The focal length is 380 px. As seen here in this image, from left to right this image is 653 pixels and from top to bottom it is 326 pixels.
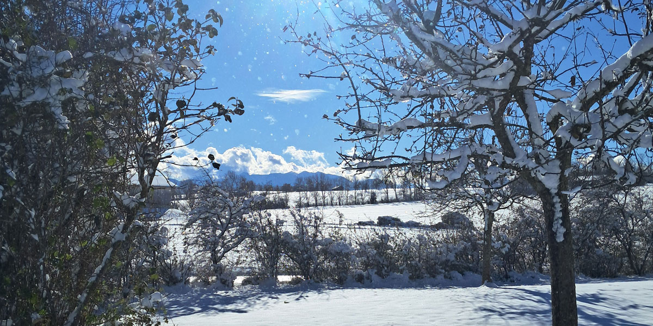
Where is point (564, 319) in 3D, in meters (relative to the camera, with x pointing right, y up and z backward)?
(2.82, -1.86, -4.53)

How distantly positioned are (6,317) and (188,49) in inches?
95.0

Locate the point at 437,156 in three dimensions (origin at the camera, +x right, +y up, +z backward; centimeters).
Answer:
(130, 7, -449)

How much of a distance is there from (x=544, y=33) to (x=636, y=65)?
105cm

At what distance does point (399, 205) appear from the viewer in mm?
43344

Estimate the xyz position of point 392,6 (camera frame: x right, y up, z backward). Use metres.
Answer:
(0.79, 1.88, -4.59)

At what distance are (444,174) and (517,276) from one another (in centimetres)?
1096

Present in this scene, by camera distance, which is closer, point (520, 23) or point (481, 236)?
point (520, 23)

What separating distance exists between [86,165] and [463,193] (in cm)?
868

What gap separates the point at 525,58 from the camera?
453cm

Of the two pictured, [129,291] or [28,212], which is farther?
[129,291]

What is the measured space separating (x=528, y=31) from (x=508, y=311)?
16.2ft

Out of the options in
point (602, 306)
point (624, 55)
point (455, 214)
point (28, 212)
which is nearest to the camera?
point (28, 212)

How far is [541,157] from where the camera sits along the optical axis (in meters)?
4.23

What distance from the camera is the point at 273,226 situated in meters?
12.3

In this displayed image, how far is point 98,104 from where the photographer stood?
9.82 ft

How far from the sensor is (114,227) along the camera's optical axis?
3363 millimetres

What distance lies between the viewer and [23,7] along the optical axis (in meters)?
2.90

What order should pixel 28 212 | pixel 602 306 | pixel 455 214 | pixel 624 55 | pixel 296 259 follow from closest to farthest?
pixel 28 212 < pixel 624 55 < pixel 602 306 < pixel 296 259 < pixel 455 214

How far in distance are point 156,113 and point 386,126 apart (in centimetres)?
272

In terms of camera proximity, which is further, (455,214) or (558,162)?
(455,214)

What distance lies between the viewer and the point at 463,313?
670cm

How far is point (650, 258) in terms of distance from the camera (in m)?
14.0
